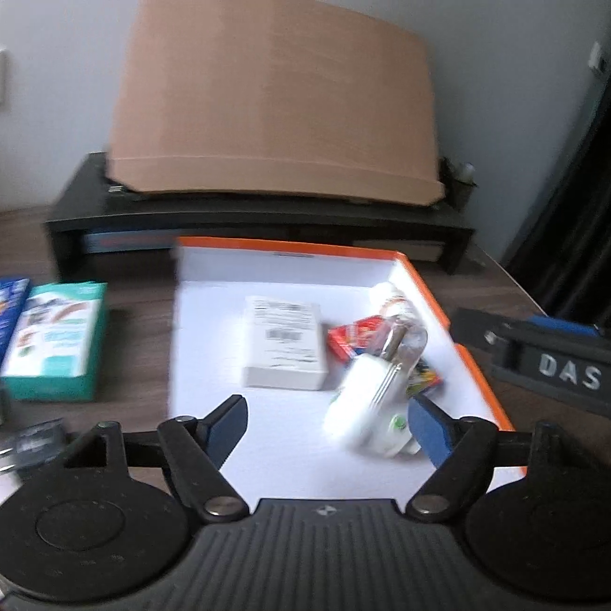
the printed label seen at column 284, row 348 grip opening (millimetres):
49
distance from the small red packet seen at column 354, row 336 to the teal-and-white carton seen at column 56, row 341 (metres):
0.238
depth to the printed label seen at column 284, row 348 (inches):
10.1
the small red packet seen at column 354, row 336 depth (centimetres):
29.3
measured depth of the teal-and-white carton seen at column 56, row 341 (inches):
7.7
